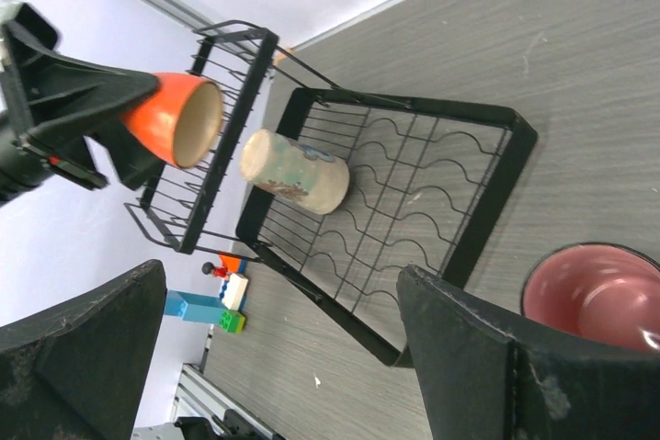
If this photo were mirrored left-to-right, would the pink cup at column 603, row 294 then appear to the left of the orange cup at column 175, row 123?
Yes.
Would a leftward swipe starting at the pink cup at column 603, row 294, as seen by the camera, head toward the orange cup at column 175, row 123?
Yes.
Working up from the photo's lower edge, would the orange cup at column 175, row 123 be met later than the pink cup at column 603, row 294?
Yes.
